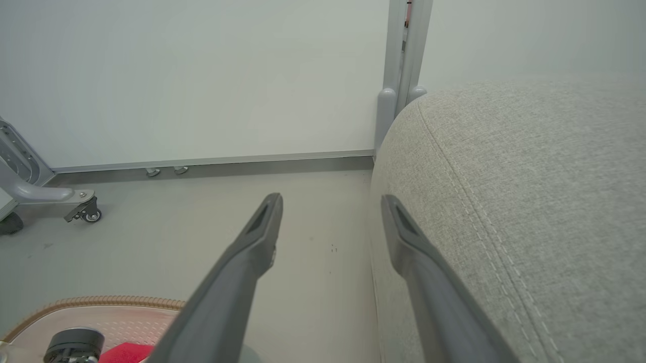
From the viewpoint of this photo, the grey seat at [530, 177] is 149 millimeters away.
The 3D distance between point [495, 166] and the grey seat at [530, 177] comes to 21 millimeters.
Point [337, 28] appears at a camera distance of 463 millimeters.
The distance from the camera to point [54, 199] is 572 millimeters.
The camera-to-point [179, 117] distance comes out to 579 millimeters.
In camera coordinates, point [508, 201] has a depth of 145 millimeters.
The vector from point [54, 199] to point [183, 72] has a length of 458 millimeters.
